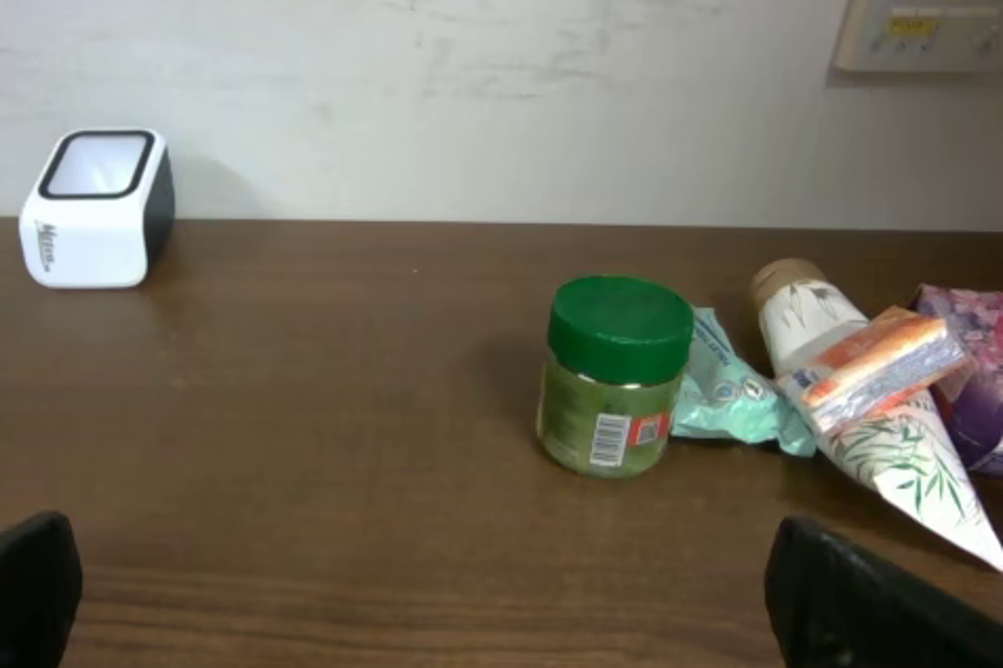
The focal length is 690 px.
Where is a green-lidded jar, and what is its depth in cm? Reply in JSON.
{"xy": [620, 325], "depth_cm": 31.5}
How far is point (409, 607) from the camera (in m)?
0.28
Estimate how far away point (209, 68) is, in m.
0.57
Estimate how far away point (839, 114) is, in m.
0.59
